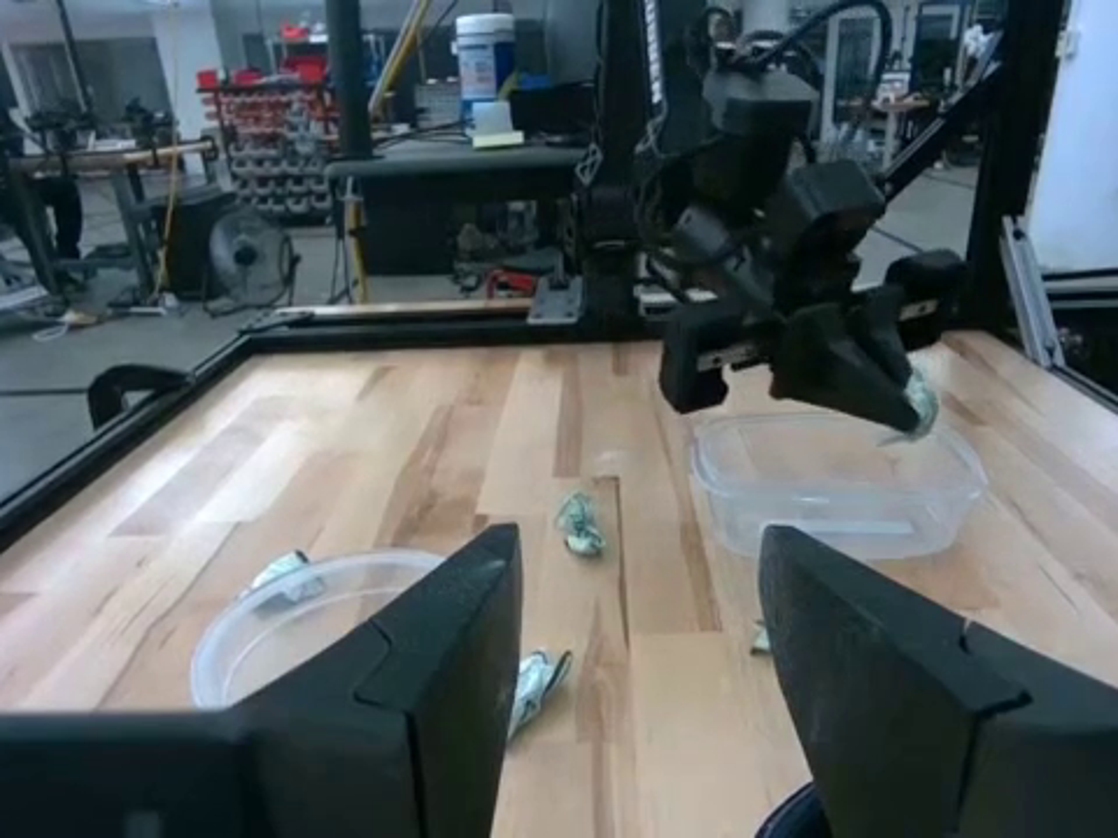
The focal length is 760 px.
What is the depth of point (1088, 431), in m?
0.494
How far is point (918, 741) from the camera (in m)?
0.067
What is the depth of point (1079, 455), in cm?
46.7
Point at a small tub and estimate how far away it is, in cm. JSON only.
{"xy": [797, 469], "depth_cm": 46.4}
